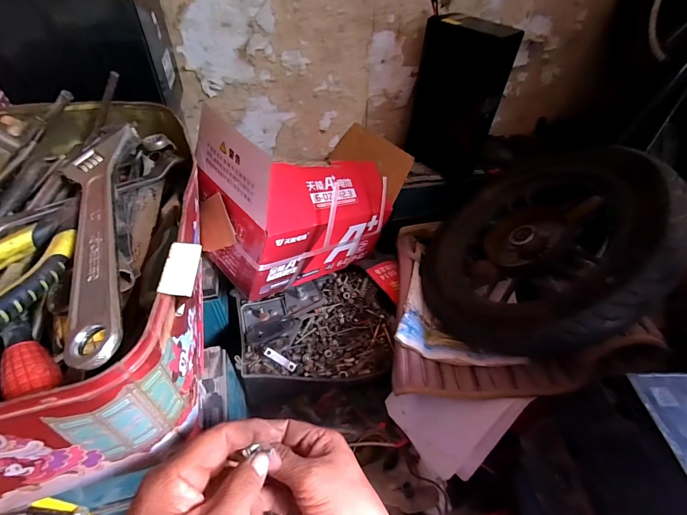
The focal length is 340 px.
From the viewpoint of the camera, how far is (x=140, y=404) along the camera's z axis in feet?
0.708

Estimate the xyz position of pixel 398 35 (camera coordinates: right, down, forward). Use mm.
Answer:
(101, -411, 642)

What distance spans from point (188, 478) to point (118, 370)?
9.2 cm

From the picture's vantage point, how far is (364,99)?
708 millimetres

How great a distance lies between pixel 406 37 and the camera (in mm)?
647

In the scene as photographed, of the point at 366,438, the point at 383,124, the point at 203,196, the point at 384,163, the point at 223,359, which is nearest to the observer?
the point at 223,359

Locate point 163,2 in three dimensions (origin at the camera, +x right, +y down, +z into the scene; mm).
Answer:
(-276, -391, 531)

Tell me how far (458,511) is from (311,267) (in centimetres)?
46.5

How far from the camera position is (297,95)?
67.2 centimetres

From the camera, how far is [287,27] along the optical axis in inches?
23.26

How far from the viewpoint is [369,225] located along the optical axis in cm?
65.7

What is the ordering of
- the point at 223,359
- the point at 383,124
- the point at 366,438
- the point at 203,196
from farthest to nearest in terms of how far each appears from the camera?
the point at 383,124 → the point at 366,438 → the point at 203,196 → the point at 223,359

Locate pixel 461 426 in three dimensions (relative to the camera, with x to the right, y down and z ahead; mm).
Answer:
(178, 255, 510)

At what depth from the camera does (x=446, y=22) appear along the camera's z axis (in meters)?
0.567

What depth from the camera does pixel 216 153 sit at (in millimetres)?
486

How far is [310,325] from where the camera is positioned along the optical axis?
0.632m

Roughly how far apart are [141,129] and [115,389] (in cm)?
38.3

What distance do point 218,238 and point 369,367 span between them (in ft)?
1.071

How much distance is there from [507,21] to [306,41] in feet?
1.261

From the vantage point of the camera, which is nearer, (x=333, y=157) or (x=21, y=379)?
(x=21, y=379)

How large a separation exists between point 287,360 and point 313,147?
455 millimetres

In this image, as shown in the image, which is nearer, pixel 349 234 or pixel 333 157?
pixel 349 234

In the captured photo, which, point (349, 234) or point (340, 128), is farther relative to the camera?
point (340, 128)
